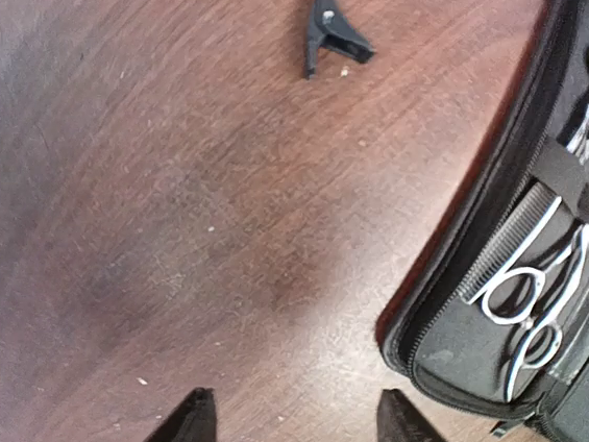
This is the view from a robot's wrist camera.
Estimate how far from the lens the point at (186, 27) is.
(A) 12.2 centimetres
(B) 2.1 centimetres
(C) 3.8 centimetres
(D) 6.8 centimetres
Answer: (A)
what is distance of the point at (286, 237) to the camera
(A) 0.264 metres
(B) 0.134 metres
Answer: (B)
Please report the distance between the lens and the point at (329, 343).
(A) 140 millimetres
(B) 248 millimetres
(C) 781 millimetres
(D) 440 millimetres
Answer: (A)
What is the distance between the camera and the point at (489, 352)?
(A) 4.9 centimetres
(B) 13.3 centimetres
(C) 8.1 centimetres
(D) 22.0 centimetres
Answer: (B)
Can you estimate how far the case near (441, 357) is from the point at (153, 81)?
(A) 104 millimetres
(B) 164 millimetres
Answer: (B)
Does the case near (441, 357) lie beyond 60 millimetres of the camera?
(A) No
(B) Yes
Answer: (B)
